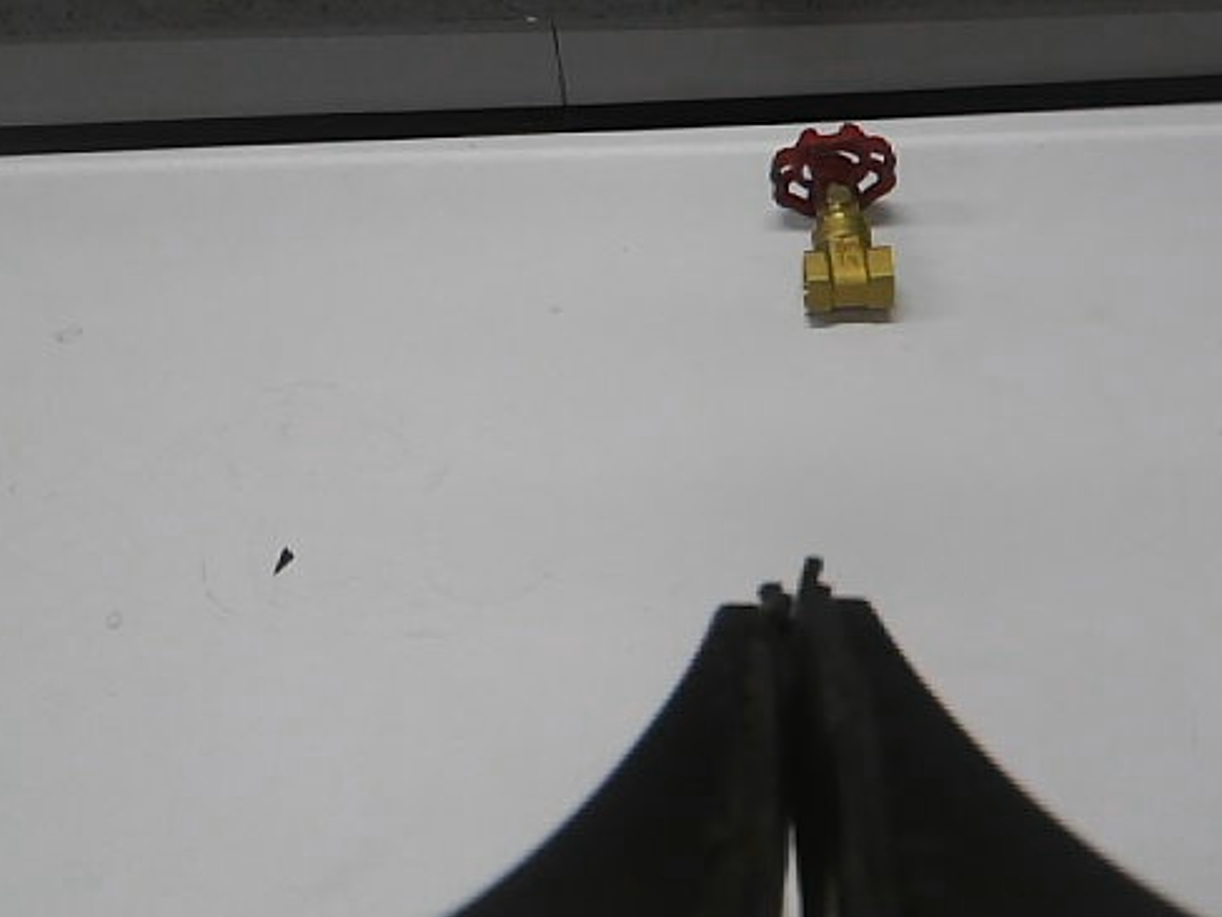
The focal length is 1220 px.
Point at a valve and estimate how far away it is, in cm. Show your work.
Location: (837, 174)
Edge pixels: (833, 134), (833, 311)
Apparent size = 311 - 134 = 177 px
Actual size ≈ 7.2 cm
Distance from the camera = focal length × actual size / apparent size = 1220 × 7.2 / 177 = 49.6 cm
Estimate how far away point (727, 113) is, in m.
0.564
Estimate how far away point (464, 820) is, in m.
0.344
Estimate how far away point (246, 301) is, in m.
0.484
